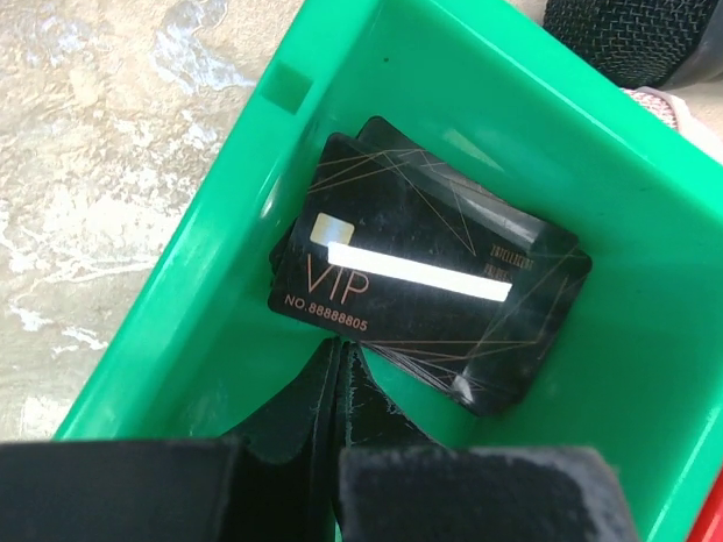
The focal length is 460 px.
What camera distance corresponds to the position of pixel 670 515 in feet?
0.301

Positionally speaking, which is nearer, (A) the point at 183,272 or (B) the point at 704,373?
(A) the point at 183,272

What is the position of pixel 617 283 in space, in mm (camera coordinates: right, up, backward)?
(76, -4, -134)

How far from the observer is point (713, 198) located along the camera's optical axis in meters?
0.090

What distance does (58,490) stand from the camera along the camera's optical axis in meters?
0.031

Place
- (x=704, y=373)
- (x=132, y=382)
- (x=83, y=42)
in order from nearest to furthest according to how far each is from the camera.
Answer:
(x=132, y=382) → (x=704, y=373) → (x=83, y=42)

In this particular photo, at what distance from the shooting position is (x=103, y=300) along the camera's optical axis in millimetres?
143

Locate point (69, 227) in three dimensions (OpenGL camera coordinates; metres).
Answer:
(-0.091, 0.014, -0.140)

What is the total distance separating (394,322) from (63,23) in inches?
5.33

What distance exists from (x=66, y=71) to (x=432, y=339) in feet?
0.455

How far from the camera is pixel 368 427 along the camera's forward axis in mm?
81

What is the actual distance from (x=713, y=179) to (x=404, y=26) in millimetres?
68

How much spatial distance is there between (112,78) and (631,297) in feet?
0.553

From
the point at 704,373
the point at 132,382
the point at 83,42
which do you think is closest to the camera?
the point at 132,382

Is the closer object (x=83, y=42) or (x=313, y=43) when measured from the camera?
(x=313, y=43)

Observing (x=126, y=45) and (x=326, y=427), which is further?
(x=126, y=45)

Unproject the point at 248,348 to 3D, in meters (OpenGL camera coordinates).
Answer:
(-0.036, -0.025, -0.147)

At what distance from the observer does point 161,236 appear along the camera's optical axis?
0.477 ft

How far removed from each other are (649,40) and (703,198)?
7.1 cm

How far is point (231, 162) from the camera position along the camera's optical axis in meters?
0.073

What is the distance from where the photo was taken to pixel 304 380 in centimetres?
10.7

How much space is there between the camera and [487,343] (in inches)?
5.55
